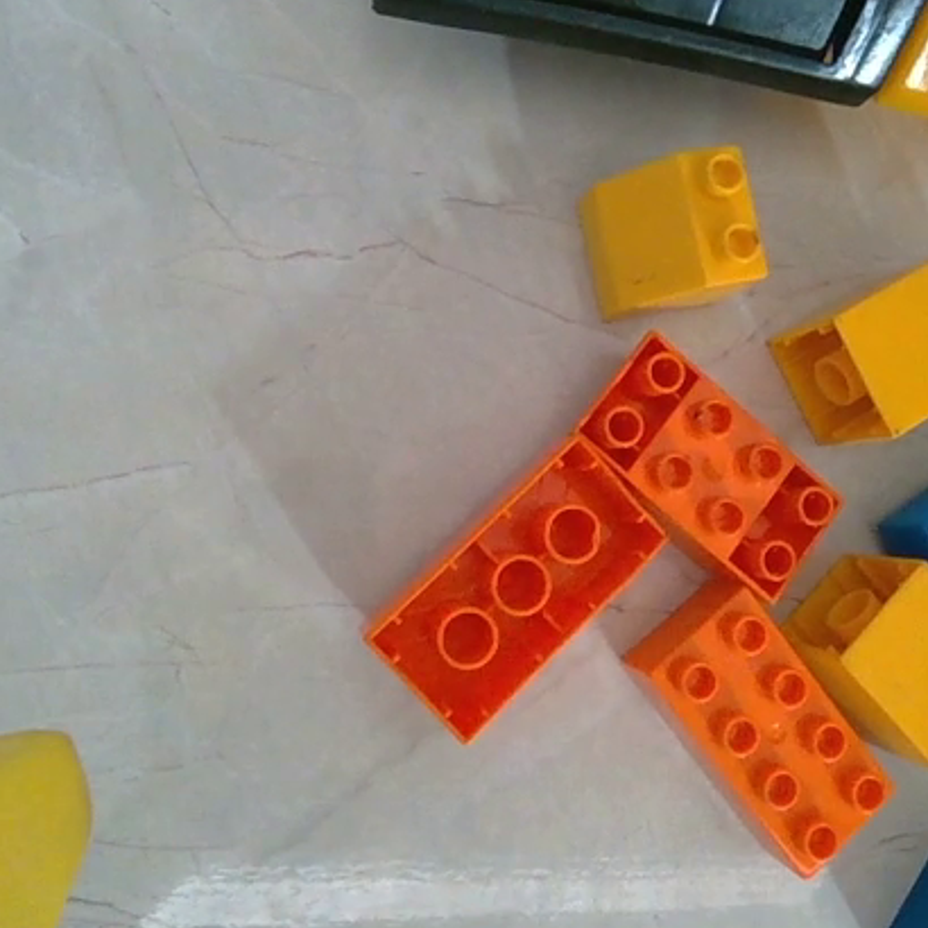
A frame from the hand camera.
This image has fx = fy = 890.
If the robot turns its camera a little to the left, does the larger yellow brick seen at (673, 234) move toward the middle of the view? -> no
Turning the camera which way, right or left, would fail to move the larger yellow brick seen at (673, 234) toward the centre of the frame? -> left
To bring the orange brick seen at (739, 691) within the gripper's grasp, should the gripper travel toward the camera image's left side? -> no
